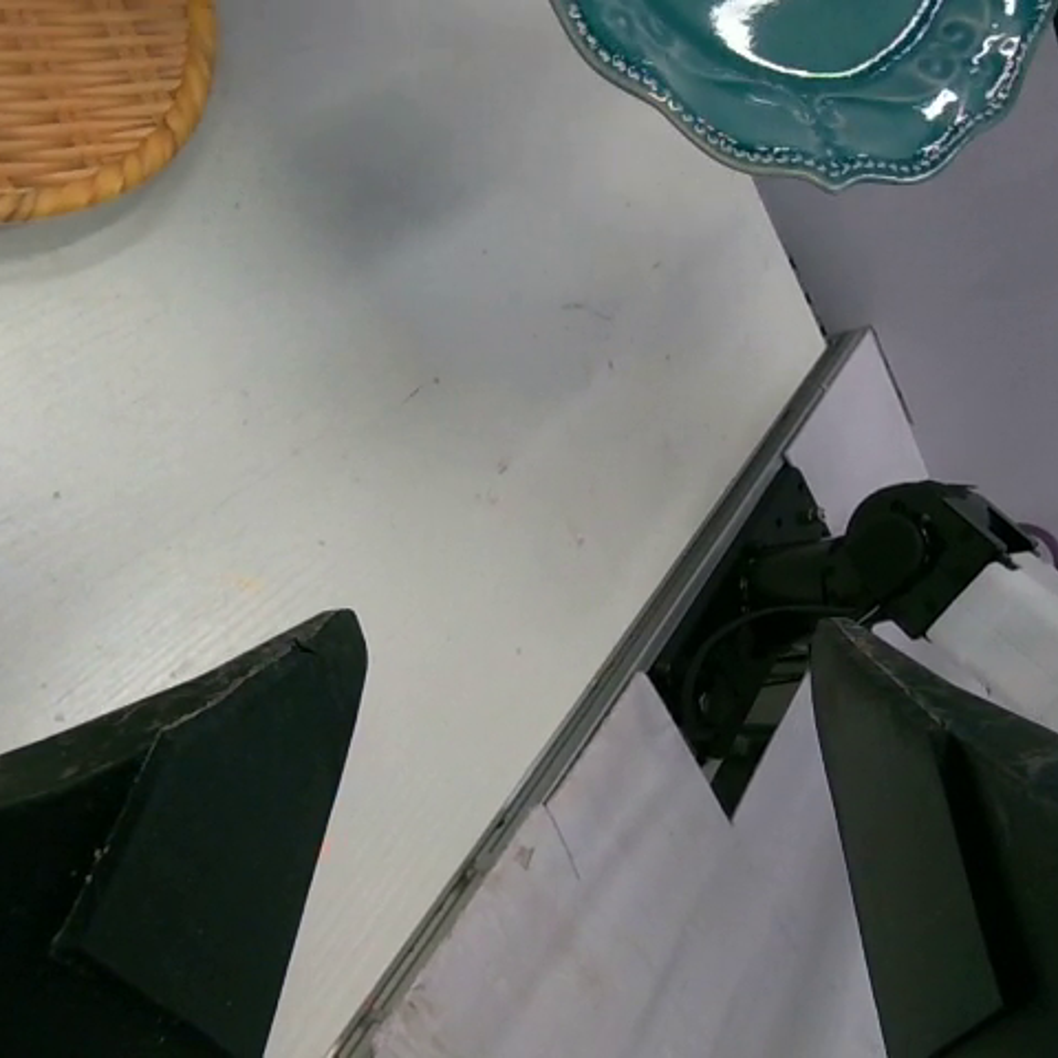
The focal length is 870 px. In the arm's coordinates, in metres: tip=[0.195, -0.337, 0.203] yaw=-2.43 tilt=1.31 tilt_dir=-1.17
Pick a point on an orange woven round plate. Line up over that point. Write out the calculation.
Orange woven round plate: pixel (60, 100)
Where the gripper would land: (148, 699)
Offset right in the picture ≈ -0.059 m
Offset up in the picture ≈ 0.170 m
Picture right, in the arm's axes = (cos(yaw), sin(yaw)) = (cos(-2.43), sin(-2.43)) = (-0.757, -0.653)
Picture up, in the arm's axes = (-sin(yaw), cos(yaw)) = (0.653, -0.757)
Move = offset right × picture right + offset up × picture up = -0.059 × (-0.757, -0.653) + 0.170 × (0.653, -0.757) = (0.156, -0.090) m
New position = tip + move = (0.195, -0.337) + (0.156, -0.090) = (0.351, -0.427) m
Distance to move = √(0.156² + (-0.090)²) = 0.180 m
Already lined up (within 0.02 m)? 0.180 ≥ 0.02, so no
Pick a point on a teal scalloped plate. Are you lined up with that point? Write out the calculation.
Teal scalloped plate: pixel (838, 93)
Where the gripper would land: (148, 699)
Offset right in the picture ≈ 0.092 m
Offset up in the picture ≈ 0.173 m
Picture right, in the arm's axes = (cos(yaw), sin(yaw)) = (cos(-2.43), sin(-2.43)) = (-0.757, -0.653)
Picture up, in the arm's axes = (-sin(yaw), cos(yaw)) = (0.653, -0.757)
Move = offset right × picture right + offset up × picture up = 0.092 × (-0.757, -0.653) + 0.173 × (0.653, -0.757) = (0.043, -0.191) m
New position = tip + move = (0.195, -0.337) + (0.043, -0.191) = (0.238, -0.528) m
Distance to move = √(0.043² + (-0.191)²) = 0.196 m
Lined up (within 0.02 m)? 0.196 ≥ 0.02, so no
